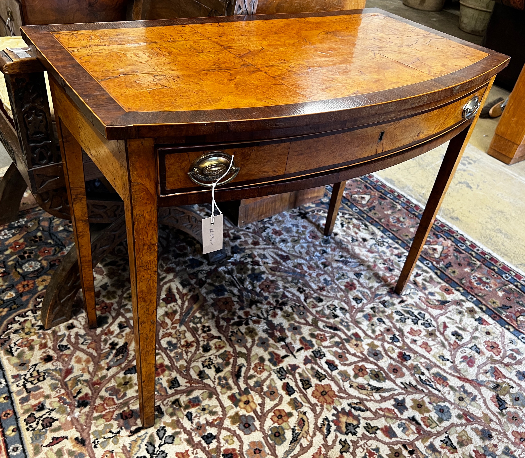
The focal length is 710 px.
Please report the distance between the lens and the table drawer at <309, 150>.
Its depth is about 1192 mm.
